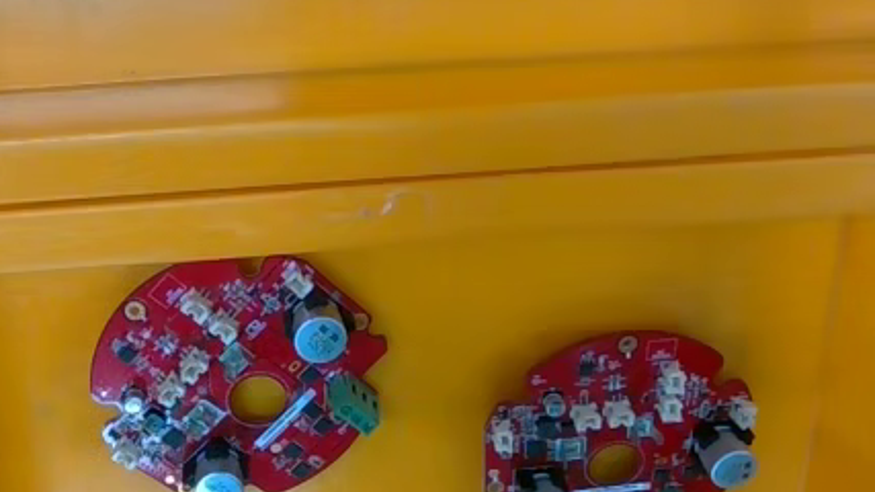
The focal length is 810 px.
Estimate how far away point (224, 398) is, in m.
0.26
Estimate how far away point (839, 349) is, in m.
0.27
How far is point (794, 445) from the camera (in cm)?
29.2
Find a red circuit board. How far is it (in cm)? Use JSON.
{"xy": [152, 337], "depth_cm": 25.0}
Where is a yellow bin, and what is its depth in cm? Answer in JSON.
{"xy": [505, 23], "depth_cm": 23.6}
